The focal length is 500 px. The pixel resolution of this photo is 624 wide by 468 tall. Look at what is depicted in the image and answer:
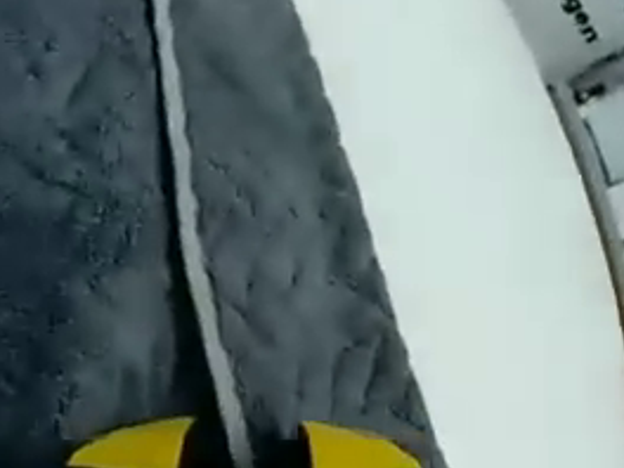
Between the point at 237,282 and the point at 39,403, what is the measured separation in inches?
2.73

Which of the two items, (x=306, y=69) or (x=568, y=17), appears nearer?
(x=306, y=69)

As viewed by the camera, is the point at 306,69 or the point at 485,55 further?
the point at 485,55

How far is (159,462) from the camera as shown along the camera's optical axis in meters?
0.086

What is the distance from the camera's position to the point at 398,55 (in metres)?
0.318

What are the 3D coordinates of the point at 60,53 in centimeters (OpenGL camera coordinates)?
(-6.9, 5.1, -12.1)

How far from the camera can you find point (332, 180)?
0.654ft

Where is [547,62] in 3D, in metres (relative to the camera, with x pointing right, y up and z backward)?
(1.257, 0.851, -2.307)

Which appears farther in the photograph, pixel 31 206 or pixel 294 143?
pixel 294 143

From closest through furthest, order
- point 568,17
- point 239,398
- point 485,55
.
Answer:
point 239,398 < point 485,55 < point 568,17

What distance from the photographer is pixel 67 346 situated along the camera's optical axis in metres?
0.102

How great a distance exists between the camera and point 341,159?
210 millimetres

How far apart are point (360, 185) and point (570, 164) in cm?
75.2

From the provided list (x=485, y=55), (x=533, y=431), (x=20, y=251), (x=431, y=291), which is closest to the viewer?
(x=20, y=251)

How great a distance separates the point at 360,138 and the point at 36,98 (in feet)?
0.521

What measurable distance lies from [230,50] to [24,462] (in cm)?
15.2

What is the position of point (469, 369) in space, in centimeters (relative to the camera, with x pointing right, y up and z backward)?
(8.9, -7.6, -26.4)

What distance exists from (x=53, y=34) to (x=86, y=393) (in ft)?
0.323

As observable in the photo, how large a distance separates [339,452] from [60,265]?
7.6cm

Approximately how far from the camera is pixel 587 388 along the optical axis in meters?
0.510

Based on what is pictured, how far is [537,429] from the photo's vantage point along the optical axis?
0.336m

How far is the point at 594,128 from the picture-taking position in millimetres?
1937

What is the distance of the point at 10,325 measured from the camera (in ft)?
0.305
